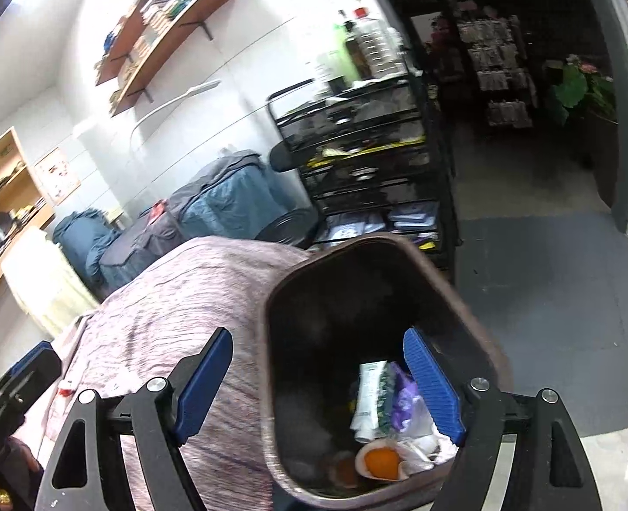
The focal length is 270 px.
**What's the range from the camera to point (220, 60)? Answer in centimeters.**
97.7

**i need the depth for point (362, 453)
Answer in centimeters.**
33.5

**What depth does the camera see point (440, 283) at? Answer in centimeters.**
24.7

**Ranking point (276, 484) and point (169, 184) by distance from the camera, which comes out farther?**
point (169, 184)

